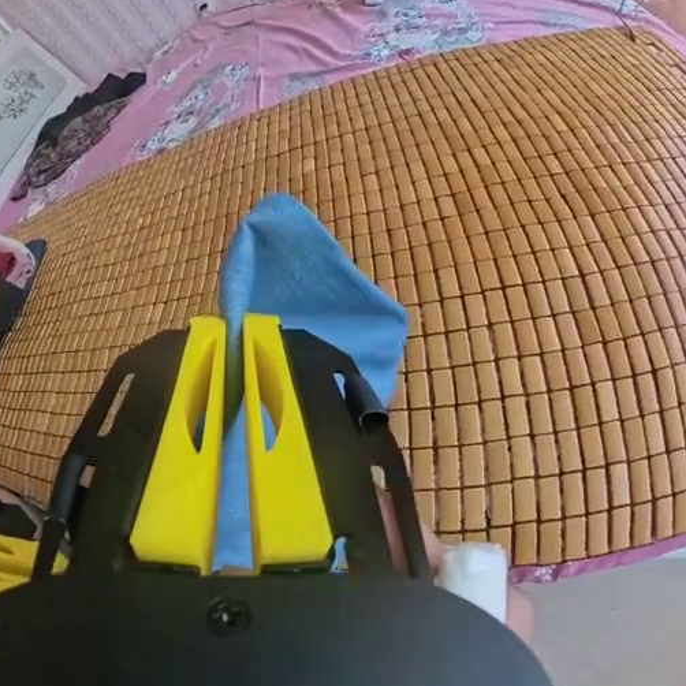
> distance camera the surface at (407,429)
About 0.425 metres.
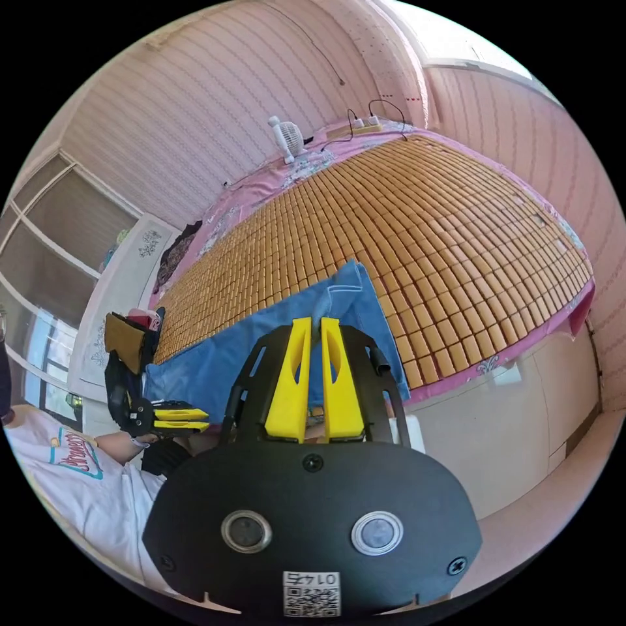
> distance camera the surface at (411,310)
About 0.297 metres.
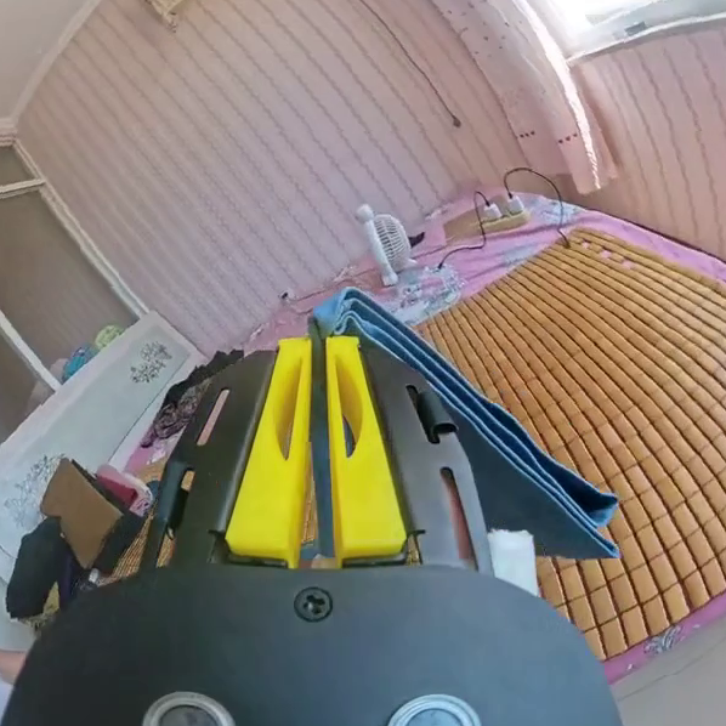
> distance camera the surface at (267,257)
About 2.193 metres.
